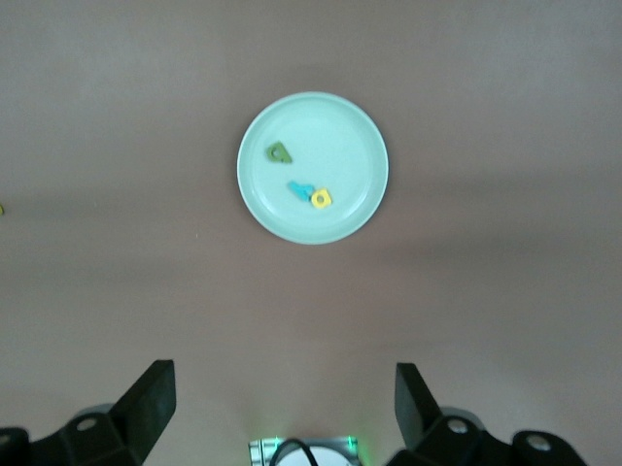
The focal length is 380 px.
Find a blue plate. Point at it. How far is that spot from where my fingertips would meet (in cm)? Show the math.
Where the fingertips would meet: at (288, 371), depth ≈ 16.4 cm
Blue plate: at (333, 143), depth ≈ 50.0 cm
Forward = object depth - fingertip depth = 50.0 - 16.4 = 33.6 cm
Right of the fingertips ≈ 3.8 cm
Down from the fingertips ≈ -18.1 cm
Straight-line distance = sqrt(forward^2 + right^2 + down^2) = sqrt(33.6^2 + 3.8^2 + (-18.1)^2) = 38.4 cm
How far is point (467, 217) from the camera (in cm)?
53.8
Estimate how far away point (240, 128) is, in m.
0.497
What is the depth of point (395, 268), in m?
0.563
